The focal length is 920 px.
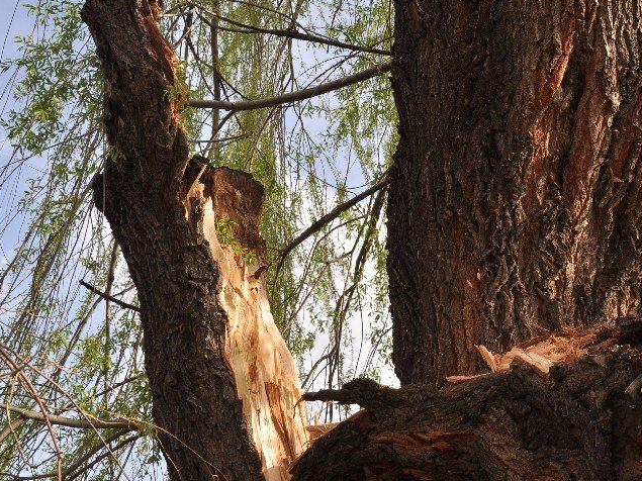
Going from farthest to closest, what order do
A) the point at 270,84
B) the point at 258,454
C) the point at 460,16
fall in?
the point at 270,84 → the point at 460,16 → the point at 258,454

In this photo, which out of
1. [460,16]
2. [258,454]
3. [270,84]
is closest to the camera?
[258,454]

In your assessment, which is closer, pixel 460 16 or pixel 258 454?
pixel 258 454

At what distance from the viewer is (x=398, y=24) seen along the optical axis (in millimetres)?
2791

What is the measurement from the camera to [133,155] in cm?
235

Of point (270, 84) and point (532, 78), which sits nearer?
point (532, 78)

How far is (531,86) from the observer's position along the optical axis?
8.01 feet

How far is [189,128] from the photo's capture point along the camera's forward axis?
8.96ft

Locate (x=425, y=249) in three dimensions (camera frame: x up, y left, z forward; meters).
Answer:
(-0.02, -0.29, 2.58)

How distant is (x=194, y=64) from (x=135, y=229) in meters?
1.04

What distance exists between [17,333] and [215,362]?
0.64 meters

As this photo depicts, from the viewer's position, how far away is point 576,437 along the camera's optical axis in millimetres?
1778

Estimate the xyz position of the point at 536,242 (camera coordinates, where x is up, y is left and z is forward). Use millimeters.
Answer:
(-4, -562, 2416)

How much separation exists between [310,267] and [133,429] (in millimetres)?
1231

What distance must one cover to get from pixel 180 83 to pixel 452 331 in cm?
96

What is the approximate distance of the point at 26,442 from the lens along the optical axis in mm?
2465

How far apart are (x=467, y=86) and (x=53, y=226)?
1245 millimetres

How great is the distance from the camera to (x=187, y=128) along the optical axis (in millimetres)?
2627

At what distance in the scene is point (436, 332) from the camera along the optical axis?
2.51m

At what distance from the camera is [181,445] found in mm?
2268

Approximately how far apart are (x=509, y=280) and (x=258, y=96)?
4.89 ft

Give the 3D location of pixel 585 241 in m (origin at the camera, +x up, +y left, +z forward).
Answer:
(0.00, -0.70, 2.43)

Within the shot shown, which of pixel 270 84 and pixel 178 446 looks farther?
pixel 270 84
